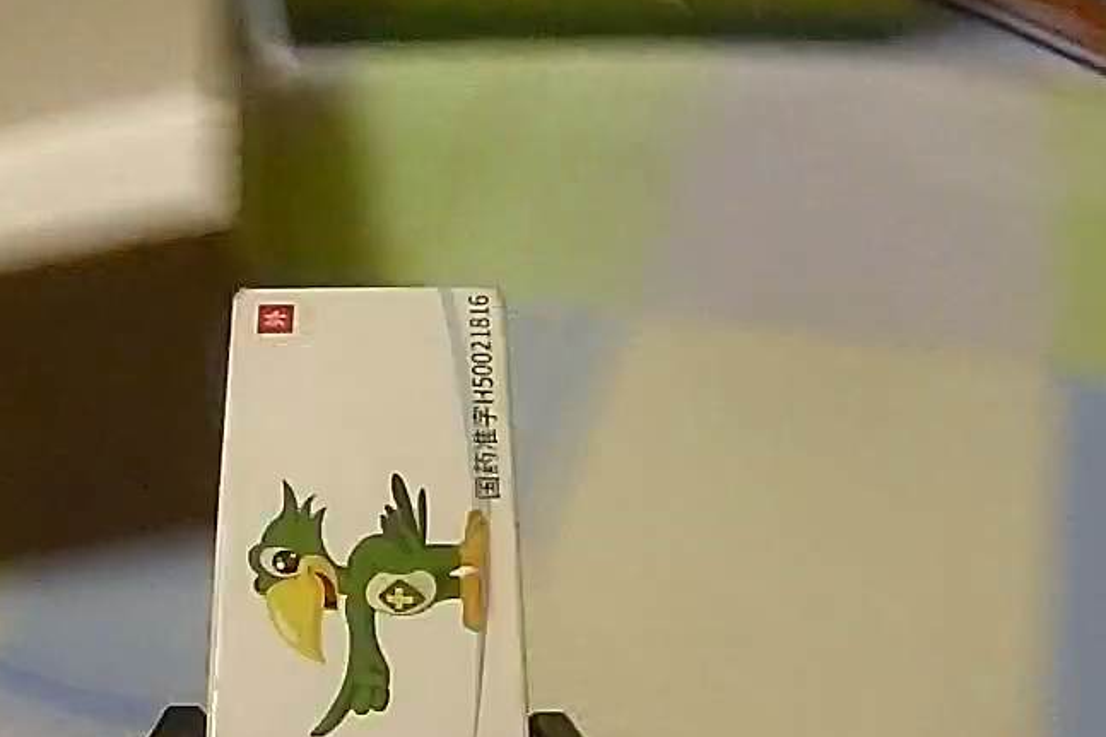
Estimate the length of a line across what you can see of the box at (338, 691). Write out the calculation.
True size ≈ 3.4 cm
Opposite edges: (209, 691), (523, 691)
Size in pixels = 523 − 209 = 314 px
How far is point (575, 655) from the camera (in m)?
0.34
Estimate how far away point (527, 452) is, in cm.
39.1
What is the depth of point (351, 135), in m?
0.52
